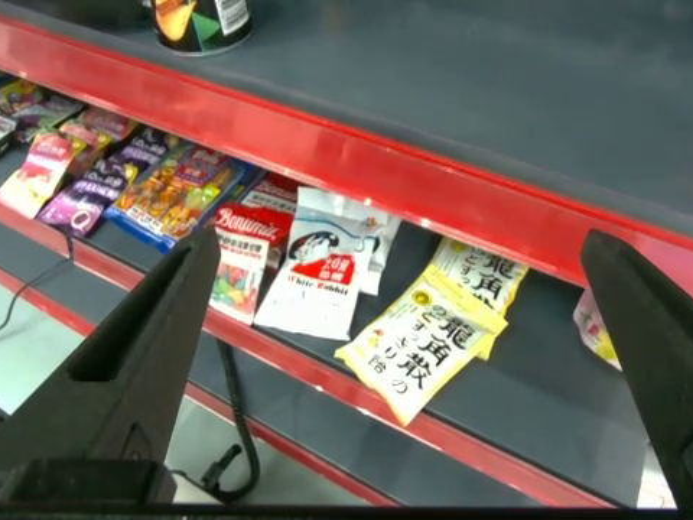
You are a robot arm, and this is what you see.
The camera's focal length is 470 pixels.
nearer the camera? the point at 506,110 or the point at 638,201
point at 638,201
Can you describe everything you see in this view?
I see dark grey shelves with red front edges, and a row of colourful candy packets on one of them, including white, purple, blue and yellow ones. Part of a can is on the shelf above, and a black cable hangs lower down. Two black gripper fingers reach in from the left and right sides.
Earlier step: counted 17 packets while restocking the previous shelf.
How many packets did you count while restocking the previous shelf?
17 packets
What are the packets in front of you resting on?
They are resting on a dark grey shelf with a red front edge.
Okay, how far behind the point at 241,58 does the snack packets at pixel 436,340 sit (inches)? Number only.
13.0
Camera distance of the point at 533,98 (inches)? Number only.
10.3
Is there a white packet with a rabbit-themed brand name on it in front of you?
Yes, a White Rabbit packet.
